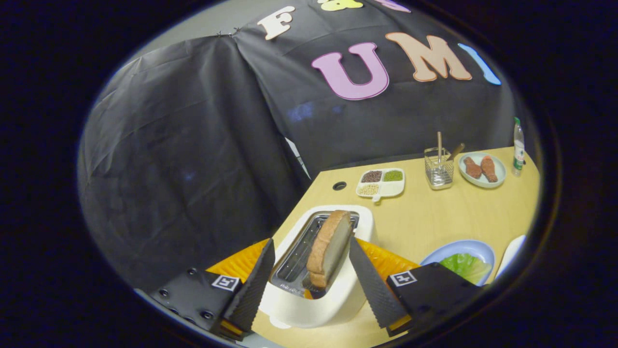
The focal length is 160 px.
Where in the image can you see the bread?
(329, 248)

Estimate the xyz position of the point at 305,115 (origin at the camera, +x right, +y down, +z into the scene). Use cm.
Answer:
(-4.1, -38.0, 74.7)

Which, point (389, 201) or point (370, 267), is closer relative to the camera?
point (370, 267)

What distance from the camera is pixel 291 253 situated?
209 millimetres

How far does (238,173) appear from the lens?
644 millimetres

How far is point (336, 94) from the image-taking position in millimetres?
637

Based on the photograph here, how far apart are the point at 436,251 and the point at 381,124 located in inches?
25.00

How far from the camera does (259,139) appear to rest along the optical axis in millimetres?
718

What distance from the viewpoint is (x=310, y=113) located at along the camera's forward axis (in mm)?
734

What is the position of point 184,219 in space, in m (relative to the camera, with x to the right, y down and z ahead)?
(-0.514, 0.180, 0.455)

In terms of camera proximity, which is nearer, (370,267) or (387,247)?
(370,267)

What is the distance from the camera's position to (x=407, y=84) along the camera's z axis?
0.470 metres

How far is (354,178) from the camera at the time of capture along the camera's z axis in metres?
0.671

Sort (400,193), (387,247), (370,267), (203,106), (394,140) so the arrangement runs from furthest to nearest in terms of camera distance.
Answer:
(394,140)
(203,106)
(400,193)
(387,247)
(370,267)

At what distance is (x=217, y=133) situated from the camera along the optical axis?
0.567 meters

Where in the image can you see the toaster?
[318, 299]

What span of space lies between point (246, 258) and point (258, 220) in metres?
0.659

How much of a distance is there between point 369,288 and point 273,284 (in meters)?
0.133

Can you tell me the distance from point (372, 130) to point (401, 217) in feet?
1.624
